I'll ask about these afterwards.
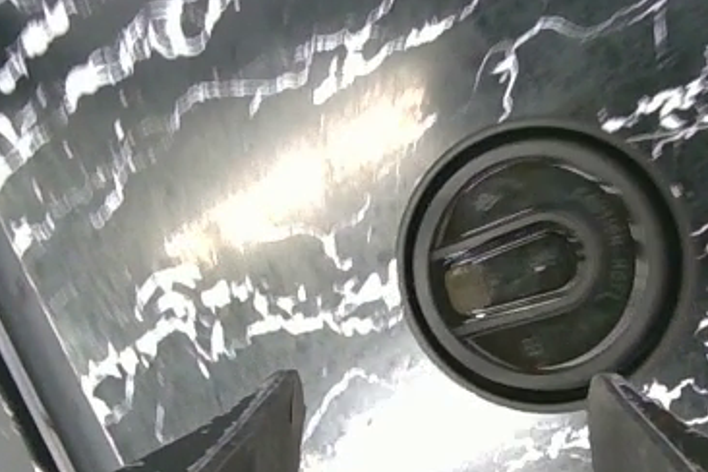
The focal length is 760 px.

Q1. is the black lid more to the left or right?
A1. right

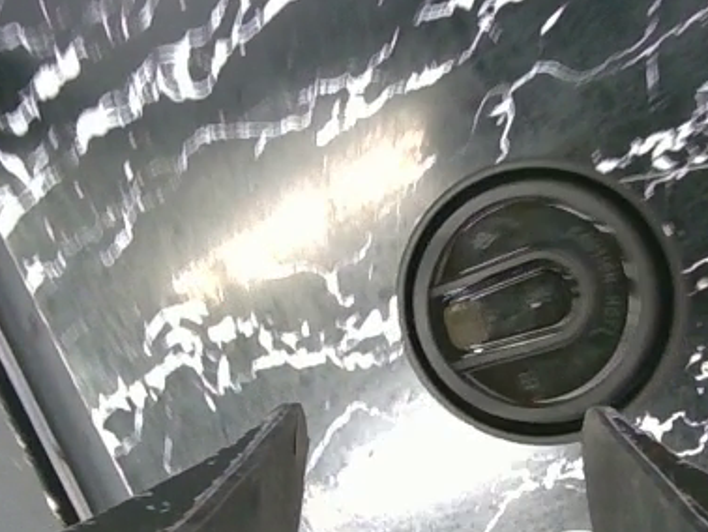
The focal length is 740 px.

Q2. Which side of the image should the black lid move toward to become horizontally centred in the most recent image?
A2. left

